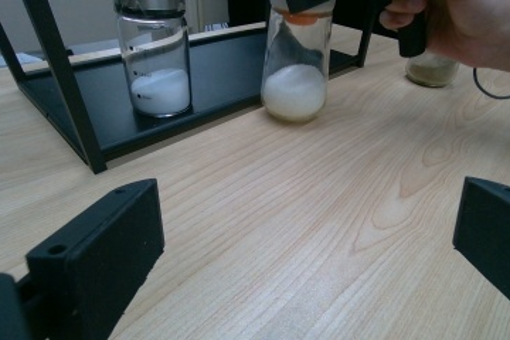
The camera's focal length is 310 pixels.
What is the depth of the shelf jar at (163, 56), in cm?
26.1
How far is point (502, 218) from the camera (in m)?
0.079
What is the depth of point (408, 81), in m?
0.431
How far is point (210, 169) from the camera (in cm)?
24.9
